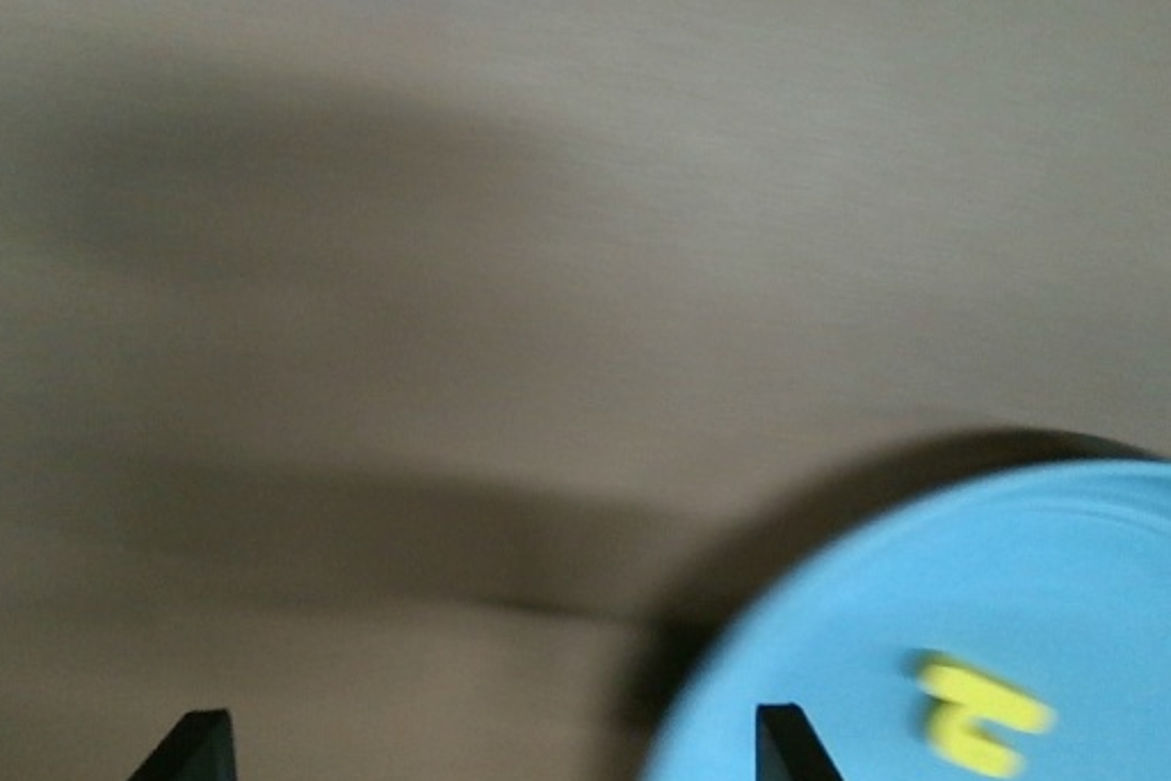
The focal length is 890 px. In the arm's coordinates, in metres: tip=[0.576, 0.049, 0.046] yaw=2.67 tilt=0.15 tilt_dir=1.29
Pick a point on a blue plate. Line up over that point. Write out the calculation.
Blue plate: pixel (1099, 624)
Spot straight below the gripper: (501, 591)
Offset right in the picture ≈ 0.148 m
Offset up in the picture ≈ -0.013 m
Picture right, in the arm's axes = (cos(yaw), sin(yaw)) = (cos(2.67), sin(2.67)) = (-0.891, 0.454)
Picture up, in the arm's axes = (-sin(yaw), cos(yaw)) = (-0.454, -0.891)
Move = offset right · picture right + offset up · picture up = 0.148 · (-0.891, 0.454) + (-0.013) · (-0.454, -0.891) = (-0.126, 0.079) m
New position = tip + move = (0.576, 0.049) + (-0.126, 0.079) = (0.450, 0.128) m
Length of the move = √((-0.126)² + 0.079²) = 0.149 m
Lined up to begin with (within 0.02 m)? 0.149 ≥ 0.02, so no
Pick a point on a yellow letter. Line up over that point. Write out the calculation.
Yellow letter: pixel (978, 713)
Spot straight below the gripper: (501, 591)
Offset right in the picture ≈ 0.116 m
Offset up in the picture ≈ -0.031 m
Picture right, in the arm's axes = (cos(yaw), sin(yaw)) = (cos(2.67), sin(2.67)) = (-0.891, 0.454)
Picture up, in the arm's axes = (-sin(yaw), cos(yaw)) = (-0.454, -0.891)
Move = offset right · picture right + offset up · picture up = 0.116 · (-0.891, 0.454) + (-0.031) · (-0.454, -0.891) = (-0.089, 0.080) m
New position = tip + move = (0.576, 0.049) + (-0.089, 0.080) = (0.487, 0.129) m
Length of the move = √((-0.089)² + 0.080²) = 0.120 m
Lined up to begin with (within 0.02 m)? 0.120 ≥ 0.02, so no
